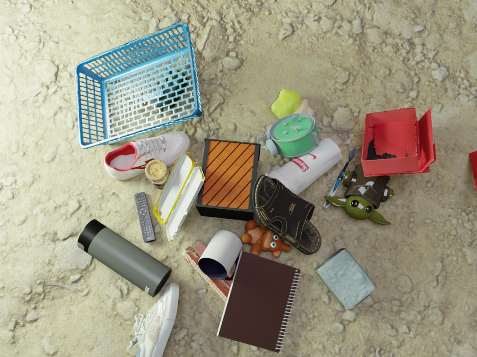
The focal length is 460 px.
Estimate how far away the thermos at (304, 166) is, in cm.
119.6
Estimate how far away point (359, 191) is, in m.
1.141
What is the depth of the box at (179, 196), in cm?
114.3
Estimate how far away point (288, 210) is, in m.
1.070
